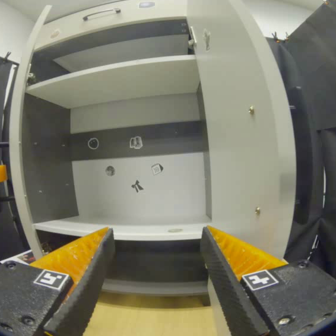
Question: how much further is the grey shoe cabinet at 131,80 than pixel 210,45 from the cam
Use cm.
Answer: about 23.8 centimetres

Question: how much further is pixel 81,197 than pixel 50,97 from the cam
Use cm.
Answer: about 20.7 centimetres

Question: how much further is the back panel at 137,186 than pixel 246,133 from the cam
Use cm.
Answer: about 49.5 centimetres

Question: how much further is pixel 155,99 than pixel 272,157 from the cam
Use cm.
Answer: about 49.1 centimetres

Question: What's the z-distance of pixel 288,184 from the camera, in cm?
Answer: about 11.1 centimetres

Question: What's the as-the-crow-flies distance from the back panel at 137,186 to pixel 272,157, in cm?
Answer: about 57.4 centimetres

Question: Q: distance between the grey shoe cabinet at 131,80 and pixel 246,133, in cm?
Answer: about 40.9 centimetres

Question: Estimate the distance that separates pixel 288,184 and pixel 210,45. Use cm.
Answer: about 24.1 centimetres

